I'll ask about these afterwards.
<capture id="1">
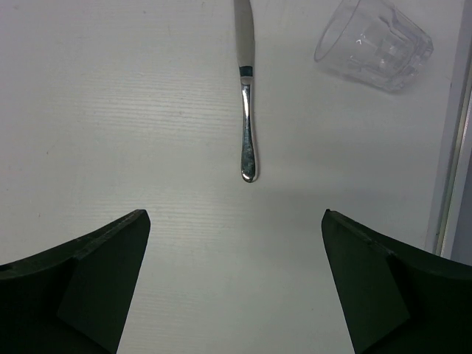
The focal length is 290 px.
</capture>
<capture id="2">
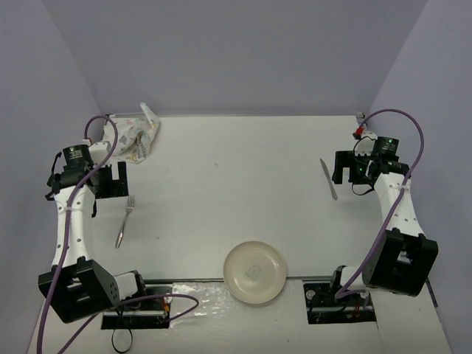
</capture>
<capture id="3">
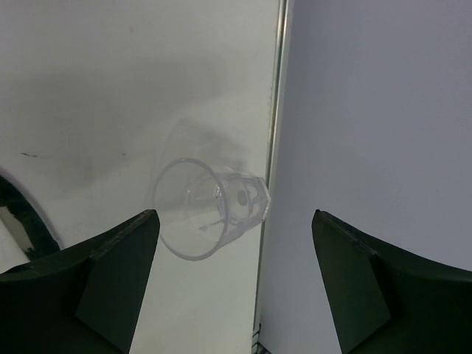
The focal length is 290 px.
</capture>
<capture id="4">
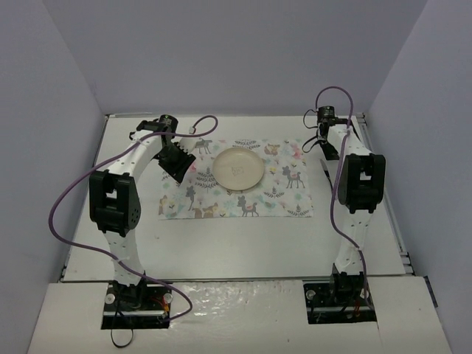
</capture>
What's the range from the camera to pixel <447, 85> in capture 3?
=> 0.218 meters
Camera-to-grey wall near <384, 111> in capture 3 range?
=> 0.252 meters
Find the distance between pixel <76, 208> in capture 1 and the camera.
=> 0.304 meters
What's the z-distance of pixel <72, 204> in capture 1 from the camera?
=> 0.304 meters
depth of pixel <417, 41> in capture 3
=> 0.221 meters
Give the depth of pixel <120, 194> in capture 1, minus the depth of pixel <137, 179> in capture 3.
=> 0.112 meters
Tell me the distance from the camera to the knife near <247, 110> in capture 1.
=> 0.274 meters
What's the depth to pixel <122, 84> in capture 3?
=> 0.157 meters
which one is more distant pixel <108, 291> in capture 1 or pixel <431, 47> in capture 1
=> Pixel <431, 47> in capture 1
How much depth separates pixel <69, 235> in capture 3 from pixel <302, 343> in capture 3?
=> 0.241 meters
